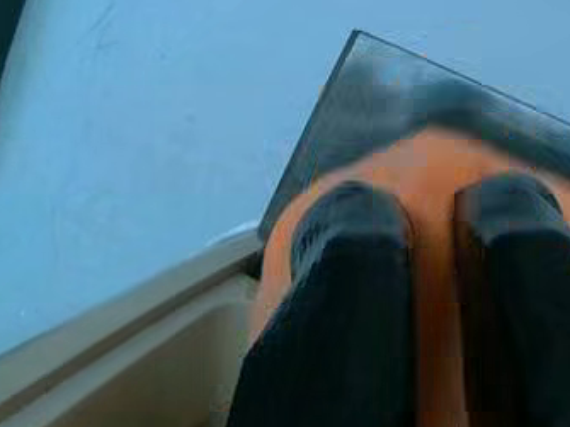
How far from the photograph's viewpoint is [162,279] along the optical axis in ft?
1.027

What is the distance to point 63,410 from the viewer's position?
0.245m

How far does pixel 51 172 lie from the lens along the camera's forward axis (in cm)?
61.4

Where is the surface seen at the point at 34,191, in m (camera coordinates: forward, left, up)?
(0.624, 0.212, 0.021)

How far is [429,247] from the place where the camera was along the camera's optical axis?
0.289 feet

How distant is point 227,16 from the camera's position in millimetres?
525

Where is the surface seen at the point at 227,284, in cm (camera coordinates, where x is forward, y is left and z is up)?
(32.9, 2.6, -3.2)

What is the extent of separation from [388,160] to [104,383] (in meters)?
0.188

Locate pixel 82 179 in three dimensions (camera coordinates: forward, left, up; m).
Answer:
(0.604, 0.168, 0.030)

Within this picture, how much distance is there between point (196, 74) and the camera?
546 millimetres

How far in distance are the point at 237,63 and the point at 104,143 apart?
0.139 m

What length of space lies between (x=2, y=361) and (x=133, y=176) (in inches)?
13.61

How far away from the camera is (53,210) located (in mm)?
620

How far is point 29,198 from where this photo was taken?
628 millimetres

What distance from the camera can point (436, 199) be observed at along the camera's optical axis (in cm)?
9.5

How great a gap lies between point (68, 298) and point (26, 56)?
0.210m

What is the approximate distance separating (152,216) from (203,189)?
0.054 m

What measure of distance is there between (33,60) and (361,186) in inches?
22.62
